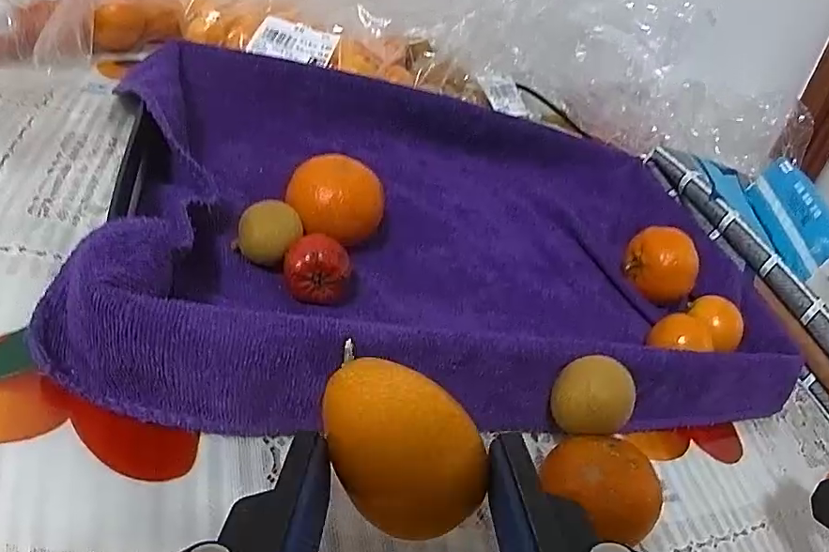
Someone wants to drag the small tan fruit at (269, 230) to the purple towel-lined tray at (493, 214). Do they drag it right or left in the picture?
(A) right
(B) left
(A) right

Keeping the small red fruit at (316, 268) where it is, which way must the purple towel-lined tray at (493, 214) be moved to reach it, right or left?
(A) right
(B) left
(B) left

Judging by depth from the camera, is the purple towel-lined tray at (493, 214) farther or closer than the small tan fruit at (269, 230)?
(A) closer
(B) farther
(B) farther

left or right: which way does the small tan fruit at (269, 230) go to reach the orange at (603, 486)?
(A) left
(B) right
(B) right

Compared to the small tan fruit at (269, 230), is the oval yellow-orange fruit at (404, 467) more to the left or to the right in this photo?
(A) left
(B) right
(B) right

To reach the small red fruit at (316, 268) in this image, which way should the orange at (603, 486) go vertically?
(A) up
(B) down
(A) up

